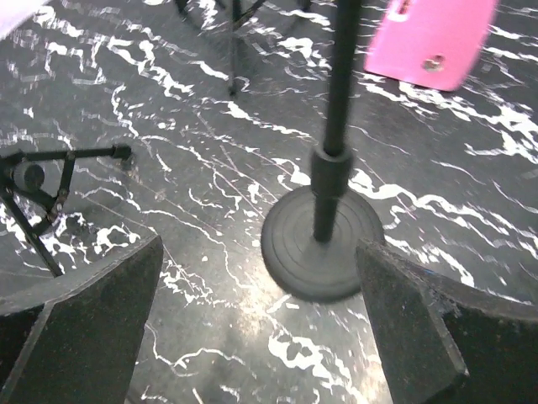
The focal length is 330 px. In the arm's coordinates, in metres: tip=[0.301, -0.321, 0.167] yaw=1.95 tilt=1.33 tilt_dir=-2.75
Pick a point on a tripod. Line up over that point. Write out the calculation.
Tripod: pixel (239, 17)
Where the gripper would land: (266, 302)
Offset right in the image ≈ -0.031 m
Offset up in the image ≈ 0.329 m
Image right, in the arm's axes = (cos(yaw), sin(yaw)) = (cos(1.95), sin(1.95)) = (-0.370, 0.929)
Image up, in the arm's axes = (-sin(yaw), cos(yaw)) = (-0.929, -0.370)
Move = offset right * image right + offset up * image up = -0.031 * (-0.370, 0.929) + 0.329 * (-0.929, -0.370) = (-0.294, -0.151) m
Target = tip + move = (0.301, -0.321) + (-0.294, -0.151) = (0.007, -0.472) m
Length of the move = sqrt((-0.294)^2 + (-0.151)^2) = 0.331 m
Lined up before moving (within 0.02 m)? 0.331 >= 0.02, so no
